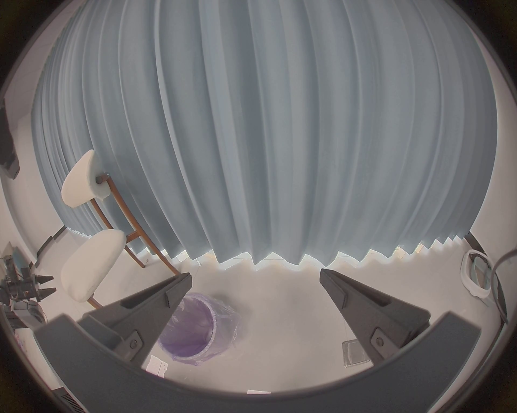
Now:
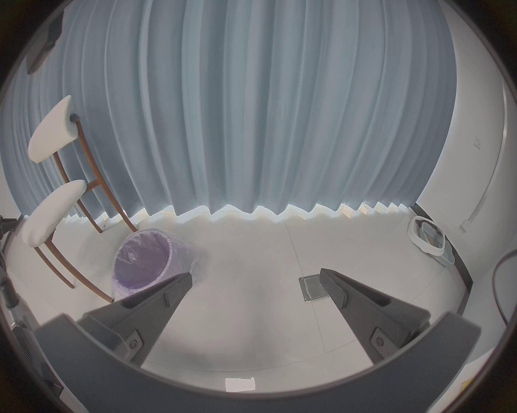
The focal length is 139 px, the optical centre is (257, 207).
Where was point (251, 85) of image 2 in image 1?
[298, 132]
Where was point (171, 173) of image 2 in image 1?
[212, 227]
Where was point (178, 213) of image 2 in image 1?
[220, 261]
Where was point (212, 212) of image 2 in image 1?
[255, 262]
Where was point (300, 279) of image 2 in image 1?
[344, 343]
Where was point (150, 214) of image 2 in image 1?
[192, 258]
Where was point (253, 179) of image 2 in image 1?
[301, 234]
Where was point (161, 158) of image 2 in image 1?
[201, 214]
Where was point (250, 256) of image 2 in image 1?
[295, 316]
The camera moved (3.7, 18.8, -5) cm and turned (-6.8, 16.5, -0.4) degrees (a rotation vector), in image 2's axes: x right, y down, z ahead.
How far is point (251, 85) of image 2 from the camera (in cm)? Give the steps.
In image 1: (298, 132)
Lens distortion: too large to triangulate
Estimated depth ≈ 41.1 cm
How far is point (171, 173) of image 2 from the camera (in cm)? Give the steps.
In image 1: (212, 227)
Lens distortion: too large to triangulate
Estimated depth ≈ 61.9 cm
